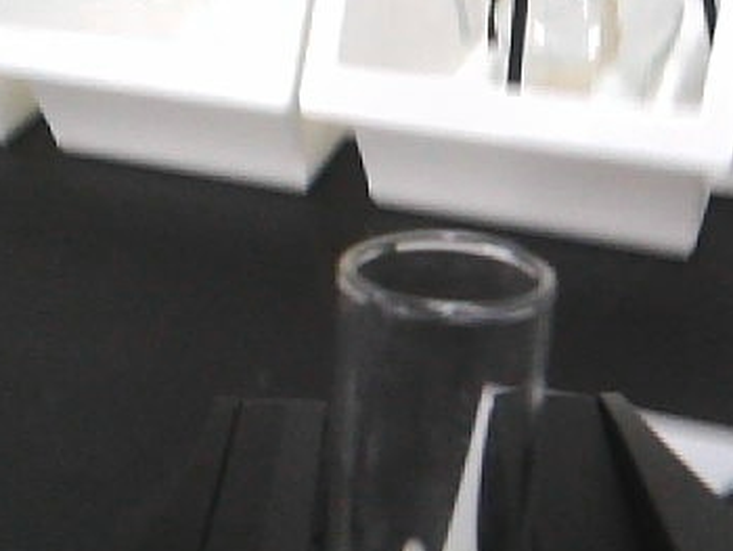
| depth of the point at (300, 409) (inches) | 4 |
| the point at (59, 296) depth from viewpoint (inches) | 16 |
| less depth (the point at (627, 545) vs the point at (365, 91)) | point at (627, 545) |
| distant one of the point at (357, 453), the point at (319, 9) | point at (319, 9) |
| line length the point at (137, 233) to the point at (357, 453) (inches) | 13 |
